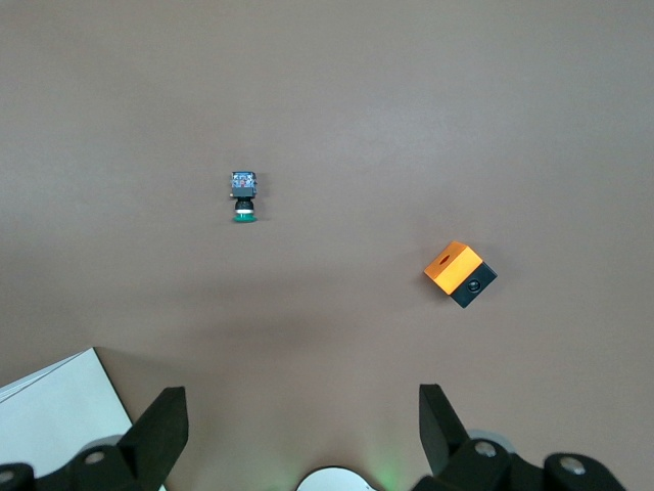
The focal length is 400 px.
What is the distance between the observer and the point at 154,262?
0.67 metres

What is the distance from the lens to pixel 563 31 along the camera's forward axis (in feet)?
1.99

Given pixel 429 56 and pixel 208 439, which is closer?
pixel 429 56

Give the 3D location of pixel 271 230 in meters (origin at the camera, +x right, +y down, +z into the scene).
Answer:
(-0.096, -0.027, 0.661)

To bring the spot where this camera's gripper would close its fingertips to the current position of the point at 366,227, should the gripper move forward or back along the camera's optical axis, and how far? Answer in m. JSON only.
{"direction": "forward", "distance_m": 0.492}

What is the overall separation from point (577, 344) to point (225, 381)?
2.022 feet

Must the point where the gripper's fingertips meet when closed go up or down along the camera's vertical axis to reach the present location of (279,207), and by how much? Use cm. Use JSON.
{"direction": "up", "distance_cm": 12.6}

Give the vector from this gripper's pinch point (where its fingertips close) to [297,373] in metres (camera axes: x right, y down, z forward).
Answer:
(-0.044, 0.163, 0.530)

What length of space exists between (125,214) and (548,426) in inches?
32.43

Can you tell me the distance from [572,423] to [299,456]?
491 mm

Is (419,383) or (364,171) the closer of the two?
(364,171)

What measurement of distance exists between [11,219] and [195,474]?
1.820 ft

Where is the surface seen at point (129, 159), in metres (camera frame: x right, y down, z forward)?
(-0.331, -0.146, 0.650)

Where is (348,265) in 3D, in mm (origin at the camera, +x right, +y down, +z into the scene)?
(33, 31, 665)

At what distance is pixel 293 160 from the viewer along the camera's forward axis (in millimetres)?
644

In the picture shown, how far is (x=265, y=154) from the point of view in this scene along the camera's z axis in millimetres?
644

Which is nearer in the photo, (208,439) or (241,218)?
(241,218)

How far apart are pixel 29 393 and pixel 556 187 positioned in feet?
2.74

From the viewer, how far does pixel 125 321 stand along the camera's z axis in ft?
2.26

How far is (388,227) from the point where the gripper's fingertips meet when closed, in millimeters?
511

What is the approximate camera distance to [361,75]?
2.043 feet

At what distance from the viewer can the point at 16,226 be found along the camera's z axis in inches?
26.35

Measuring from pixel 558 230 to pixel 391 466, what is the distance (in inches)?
19.95

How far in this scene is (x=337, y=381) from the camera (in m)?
0.69

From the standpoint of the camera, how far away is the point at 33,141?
2.132 feet
